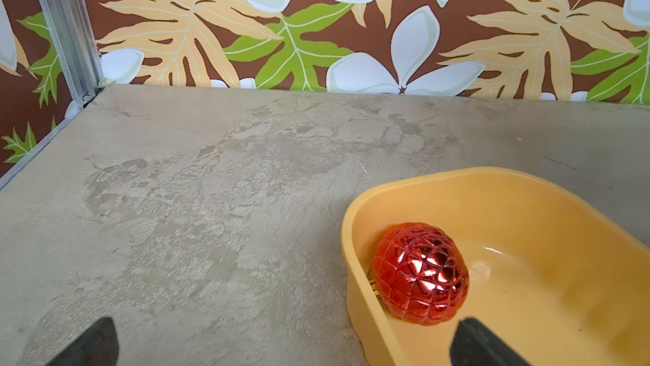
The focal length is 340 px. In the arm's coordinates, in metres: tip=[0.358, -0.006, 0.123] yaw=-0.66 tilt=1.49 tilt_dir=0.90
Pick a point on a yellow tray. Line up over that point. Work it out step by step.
Yellow tray: pixel (631, 338)
Where the gripper would land: below the image
Error right in the image ≈ 0.201 m
Error up in the image ≈ 0.056 m
Image right, in the arm's axes = (cos(yaw), sin(yaw)) = (cos(-0.66), sin(-0.66)) = (0.790, -0.613)
Image up, in the arm's axes = (-sin(yaw), cos(yaw)) = (0.613, 0.790)
Move = error right * image right + error up * image up = 0.201 * (0.790, -0.613) + 0.056 * (0.613, 0.790) = (0.193, -0.079) m
New position = tip + move = (0.358, -0.006) + (0.193, -0.079) = (0.551, -0.085) m
Distance to move = sqrt(0.193^2 + (-0.079)^2) = 0.209 m
Lined up already (within 0.02 m)? 0.209 >= 0.02, so no
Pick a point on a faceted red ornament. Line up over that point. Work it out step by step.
Faceted red ornament: pixel (418, 262)
Where the gripper would land: below the image
Error right in the image ≈ 0.078 m
Error up in the image ≈ 0.078 m
Image right, in the arm's axes = (cos(yaw), sin(yaw)) = (cos(-0.66), sin(-0.66)) = (0.790, -0.613)
Image up, in the arm's axes = (-sin(yaw), cos(yaw)) = (0.613, 0.790)
Move = error right * image right + error up * image up = 0.078 * (0.790, -0.613) + 0.078 * (0.613, 0.790) = (0.109, 0.014) m
New position = tip + move = (0.358, -0.006) + (0.109, 0.014) = (0.467, 0.008) m
Distance to move = sqrt(0.109^2 + 0.014^2) = 0.110 m
Lined up already (within 0.02 m)? 0.110 >= 0.02, so no
